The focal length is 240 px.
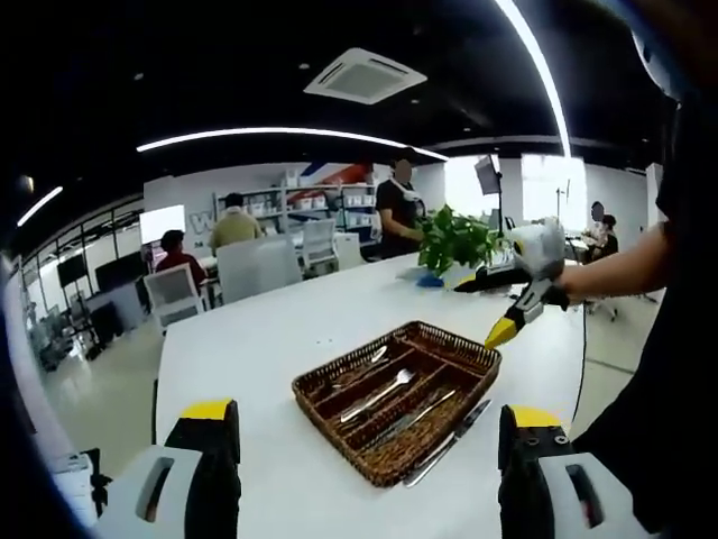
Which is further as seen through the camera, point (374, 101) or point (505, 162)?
point (505, 162)

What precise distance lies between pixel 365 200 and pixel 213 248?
430.8 cm

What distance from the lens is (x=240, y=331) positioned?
27.12 inches

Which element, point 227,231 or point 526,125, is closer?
point 227,231

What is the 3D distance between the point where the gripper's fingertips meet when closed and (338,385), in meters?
0.351

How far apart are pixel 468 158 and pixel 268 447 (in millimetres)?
6236

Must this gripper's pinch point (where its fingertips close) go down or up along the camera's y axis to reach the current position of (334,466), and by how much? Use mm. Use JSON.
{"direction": "down", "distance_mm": 204}

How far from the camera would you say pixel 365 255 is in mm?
2033

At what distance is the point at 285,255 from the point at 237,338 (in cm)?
67.1

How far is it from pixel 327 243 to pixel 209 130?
277.5cm

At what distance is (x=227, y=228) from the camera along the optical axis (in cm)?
190.9

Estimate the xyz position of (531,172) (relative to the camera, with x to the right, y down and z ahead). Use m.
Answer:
(3.470, -2.645, 3.881)

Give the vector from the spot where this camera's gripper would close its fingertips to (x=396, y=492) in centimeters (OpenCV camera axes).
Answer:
(3.3, 21.4, 10.7)

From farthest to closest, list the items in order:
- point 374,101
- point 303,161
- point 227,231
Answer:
point 303,161
point 374,101
point 227,231

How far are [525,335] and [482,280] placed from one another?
338 mm

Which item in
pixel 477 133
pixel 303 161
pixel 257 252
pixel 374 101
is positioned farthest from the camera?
pixel 303 161

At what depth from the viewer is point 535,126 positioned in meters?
2.841

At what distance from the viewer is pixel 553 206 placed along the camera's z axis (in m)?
3.716

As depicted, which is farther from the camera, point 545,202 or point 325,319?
point 545,202

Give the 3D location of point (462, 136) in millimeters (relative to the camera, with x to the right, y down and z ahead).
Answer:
(1923, -3368, 4052)

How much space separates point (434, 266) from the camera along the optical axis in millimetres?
871

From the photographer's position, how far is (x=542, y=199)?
3.883 metres

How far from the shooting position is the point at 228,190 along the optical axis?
14.112 ft

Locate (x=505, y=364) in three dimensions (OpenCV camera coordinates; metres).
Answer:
(0.301, 0.164, 0.465)

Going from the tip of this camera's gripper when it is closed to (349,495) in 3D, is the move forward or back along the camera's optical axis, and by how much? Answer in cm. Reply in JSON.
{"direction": "forward", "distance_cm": 10.4}

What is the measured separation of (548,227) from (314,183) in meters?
5.911

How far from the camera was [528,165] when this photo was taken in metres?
3.865
